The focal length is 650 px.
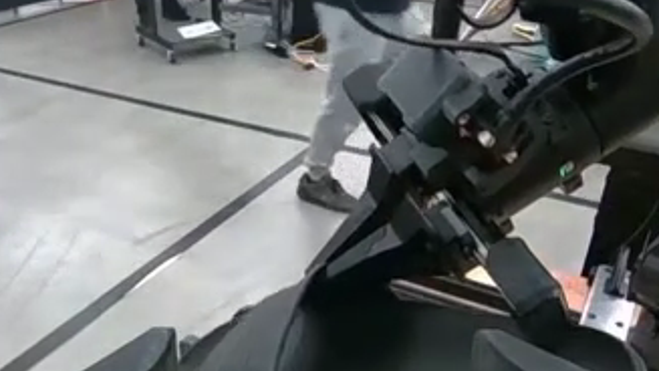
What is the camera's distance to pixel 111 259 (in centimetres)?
236.3

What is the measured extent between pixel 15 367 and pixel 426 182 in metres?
1.878

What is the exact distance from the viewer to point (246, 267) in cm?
234.8

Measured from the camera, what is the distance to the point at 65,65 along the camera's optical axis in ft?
14.379

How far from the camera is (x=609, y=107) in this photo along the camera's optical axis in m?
0.313

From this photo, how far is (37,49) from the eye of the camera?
4.705 m

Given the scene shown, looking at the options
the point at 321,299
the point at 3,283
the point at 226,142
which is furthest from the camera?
the point at 226,142

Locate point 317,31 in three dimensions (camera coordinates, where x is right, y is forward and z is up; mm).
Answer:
(-98, 4633, 1057)

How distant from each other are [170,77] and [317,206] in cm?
188.2

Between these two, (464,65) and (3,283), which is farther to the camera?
(3,283)

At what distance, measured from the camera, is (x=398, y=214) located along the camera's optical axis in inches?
13.56

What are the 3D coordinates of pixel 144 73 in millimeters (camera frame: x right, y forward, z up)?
(-1214, 4232, 725)

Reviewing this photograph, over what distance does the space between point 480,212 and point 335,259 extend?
0.275ft

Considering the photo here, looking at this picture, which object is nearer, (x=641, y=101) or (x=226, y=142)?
(x=641, y=101)

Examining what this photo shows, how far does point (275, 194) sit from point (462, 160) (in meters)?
2.521

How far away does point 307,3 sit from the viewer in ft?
14.877

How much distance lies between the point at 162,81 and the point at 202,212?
1.708 meters

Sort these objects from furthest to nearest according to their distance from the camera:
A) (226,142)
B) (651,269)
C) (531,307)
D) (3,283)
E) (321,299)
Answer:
1. (226,142)
2. (3,283)
3. (651,269)
4. (321,299)
5. (531,307)

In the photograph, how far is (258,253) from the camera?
2432mm

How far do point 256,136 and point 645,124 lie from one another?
3.097 metres

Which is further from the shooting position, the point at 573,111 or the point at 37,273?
the point at 37,273

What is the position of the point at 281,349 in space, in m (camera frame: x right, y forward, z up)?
(-0.027, 0.347, -0.089)

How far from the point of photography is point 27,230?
2523mm
